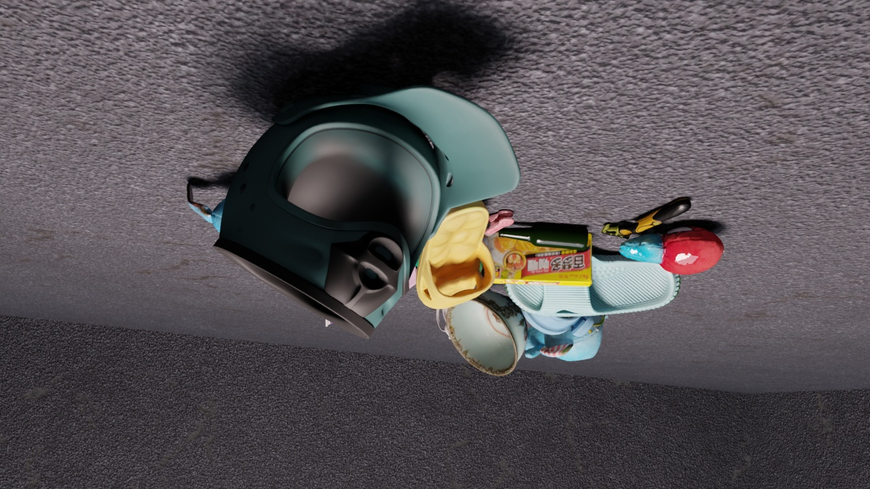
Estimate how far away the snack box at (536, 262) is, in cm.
91.6
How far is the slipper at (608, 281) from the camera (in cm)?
98.5
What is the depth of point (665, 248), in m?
0.814
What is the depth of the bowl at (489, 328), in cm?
113.7
